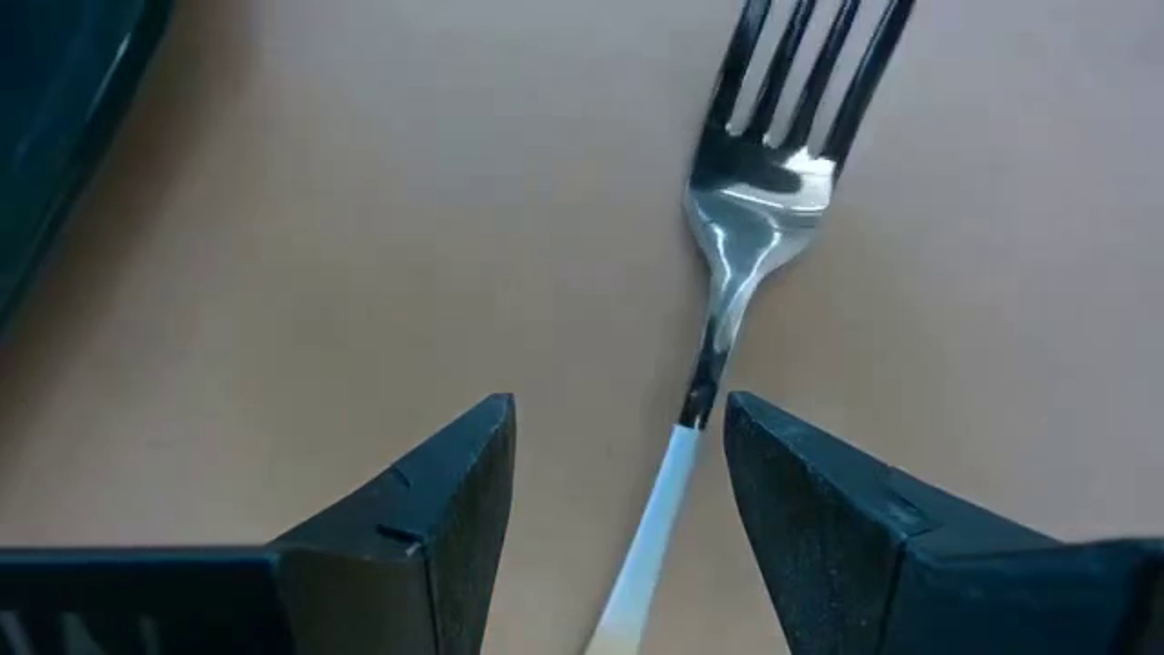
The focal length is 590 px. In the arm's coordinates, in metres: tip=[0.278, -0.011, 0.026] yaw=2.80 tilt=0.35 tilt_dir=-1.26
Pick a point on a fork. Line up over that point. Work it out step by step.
Fork: pixel (761, 182)
Going straight down, the gripper lands at: (654, 393)
Error right in the image ≈ 0.023 m
Error up in the image ≈ 0.048 m
Image right, in the arm's axes = (cos(yaw), sin(yaw)) = (cos(2.80), sin(2.80)) = (-0.942, 0.335)
Image up, in the arm's axes = (-sin(yaw), cos(yaw)) = (-0.335, -0.942)
Move = error right · image right + error up · image up = 0.023 · (-0.942, 0.335) + 0.048 · (-0.335, -0.942) = (-0.038, -0.038) m
New position = tip + move = (0.278, -0.011) + (-0.038, -0.038) = (0.240, -0.049) m
Distance to move = √((-0.038)² + (-0.038)²) = 0.054 m
Lined up to begin with (within 0.02 m)? 0.054 ≥ 0.02, so no
